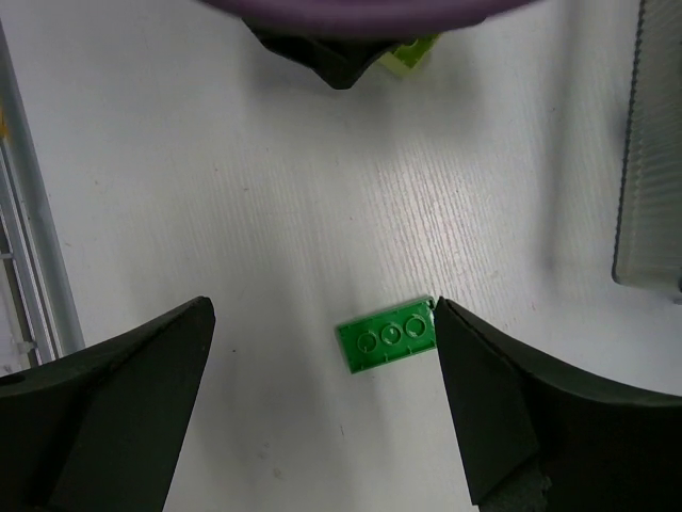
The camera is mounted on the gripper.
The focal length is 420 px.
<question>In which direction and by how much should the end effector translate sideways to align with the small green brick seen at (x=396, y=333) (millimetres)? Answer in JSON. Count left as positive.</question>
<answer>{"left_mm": -42}</answer>
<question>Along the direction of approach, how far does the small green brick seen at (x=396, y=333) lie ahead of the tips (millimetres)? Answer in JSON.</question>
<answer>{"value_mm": 54}</answer>
